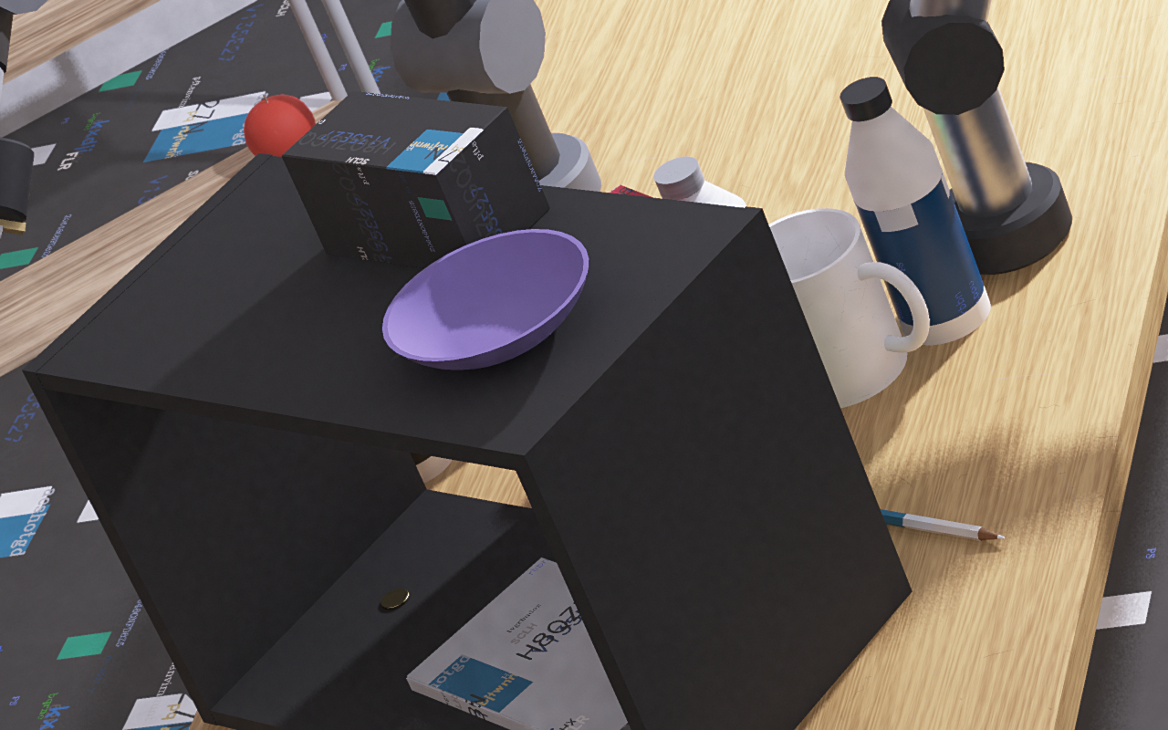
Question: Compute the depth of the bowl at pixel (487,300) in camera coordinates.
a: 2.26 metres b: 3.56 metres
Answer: a: 2.26 metres

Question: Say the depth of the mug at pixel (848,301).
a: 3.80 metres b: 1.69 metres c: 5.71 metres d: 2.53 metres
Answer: d: 2.53 metres

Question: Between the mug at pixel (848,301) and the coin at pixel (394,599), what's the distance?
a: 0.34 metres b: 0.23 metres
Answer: a: 0.34 metres

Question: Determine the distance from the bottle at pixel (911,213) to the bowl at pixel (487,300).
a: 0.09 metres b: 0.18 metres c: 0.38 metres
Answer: c: 0.38 metres

